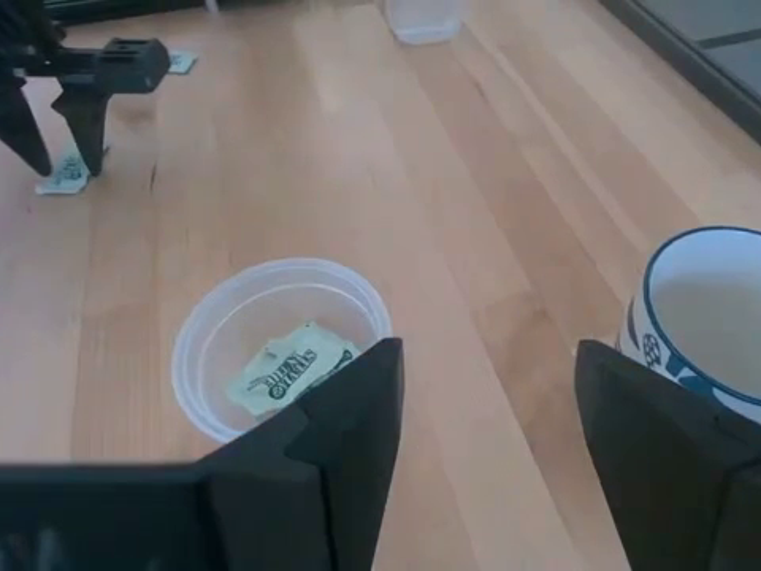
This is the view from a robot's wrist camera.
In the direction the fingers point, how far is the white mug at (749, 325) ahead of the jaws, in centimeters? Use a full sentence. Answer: Along the gripper's pointing direction, the white mug at (749, 325) lies ahead of the fingertips by 11.8cm.
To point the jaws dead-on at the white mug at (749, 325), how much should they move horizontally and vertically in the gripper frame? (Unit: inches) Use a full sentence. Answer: The in-plane displacement from the gripper axis to the white mug at (749, 325) amounts to 5.2in to the right and 1.7in down.
